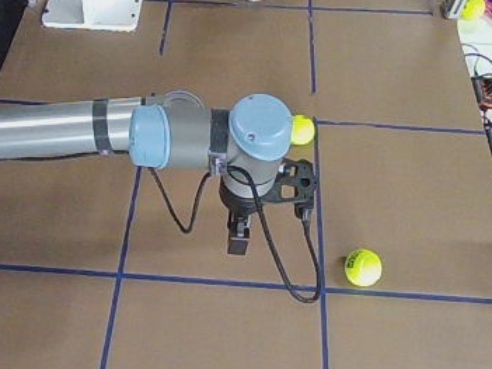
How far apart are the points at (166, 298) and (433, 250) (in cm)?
54.7
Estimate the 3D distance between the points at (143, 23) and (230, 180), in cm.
84.8
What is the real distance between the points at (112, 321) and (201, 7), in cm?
87.1
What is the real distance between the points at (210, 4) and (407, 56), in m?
0.552
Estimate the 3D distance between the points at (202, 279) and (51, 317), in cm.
29.3
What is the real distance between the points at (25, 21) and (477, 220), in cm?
123.3
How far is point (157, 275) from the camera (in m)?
1.021
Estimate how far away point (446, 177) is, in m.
1.150
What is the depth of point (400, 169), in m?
1.163
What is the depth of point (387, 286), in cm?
100.8
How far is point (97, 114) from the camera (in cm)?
72.8
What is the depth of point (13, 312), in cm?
98.0
